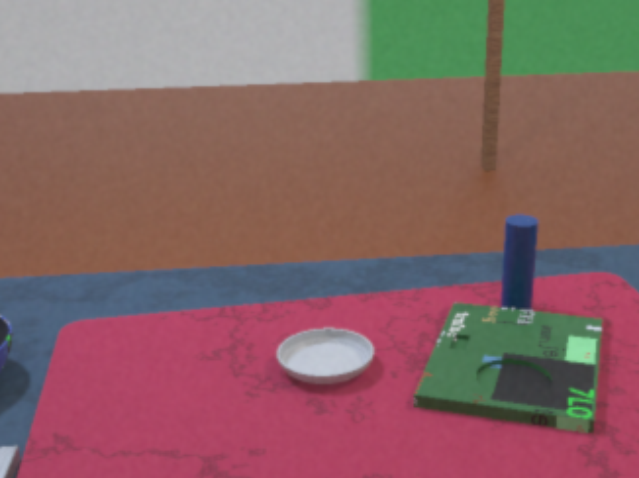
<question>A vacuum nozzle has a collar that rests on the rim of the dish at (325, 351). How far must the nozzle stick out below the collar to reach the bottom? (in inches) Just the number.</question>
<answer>0.4</answer>
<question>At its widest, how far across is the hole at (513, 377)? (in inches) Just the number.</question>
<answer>2.0</answer>
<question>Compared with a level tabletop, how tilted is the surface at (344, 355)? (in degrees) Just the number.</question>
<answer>2</answer>
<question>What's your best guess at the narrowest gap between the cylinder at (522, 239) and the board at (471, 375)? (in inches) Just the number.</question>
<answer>0.2</answer>
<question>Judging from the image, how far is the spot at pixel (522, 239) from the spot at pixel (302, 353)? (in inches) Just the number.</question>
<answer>7.2</answer>
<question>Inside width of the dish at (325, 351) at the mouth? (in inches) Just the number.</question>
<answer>2.5</answer>
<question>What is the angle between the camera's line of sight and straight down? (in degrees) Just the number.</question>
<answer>68</answer>
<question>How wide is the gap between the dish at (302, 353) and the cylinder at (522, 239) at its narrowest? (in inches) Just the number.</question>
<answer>4.9</answer>
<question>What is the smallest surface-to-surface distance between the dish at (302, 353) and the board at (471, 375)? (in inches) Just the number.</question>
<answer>1.5</answer>
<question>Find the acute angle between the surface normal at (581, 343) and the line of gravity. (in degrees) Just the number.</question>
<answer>0</answer>
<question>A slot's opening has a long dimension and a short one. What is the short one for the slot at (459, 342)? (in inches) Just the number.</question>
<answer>0.4</answer>
